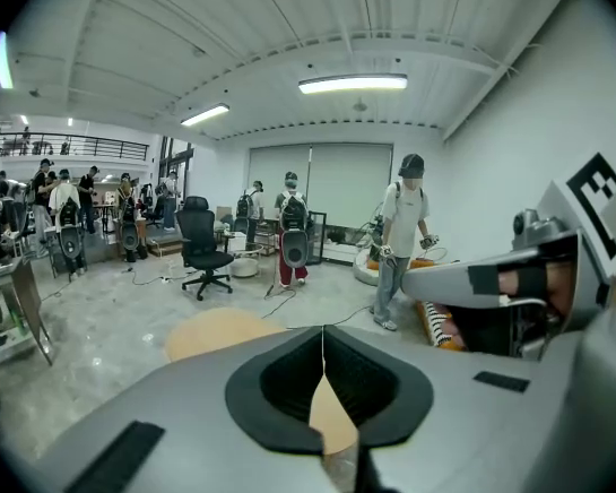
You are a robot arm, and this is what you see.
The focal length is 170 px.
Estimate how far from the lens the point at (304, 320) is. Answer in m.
1.625 meters
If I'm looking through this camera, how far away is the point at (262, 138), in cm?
359.6 centimeters
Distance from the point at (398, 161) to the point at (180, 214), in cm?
360.6 centimeters
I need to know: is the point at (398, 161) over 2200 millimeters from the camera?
Yes
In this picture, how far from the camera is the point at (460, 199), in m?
2.023 meters
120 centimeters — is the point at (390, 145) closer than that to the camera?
No
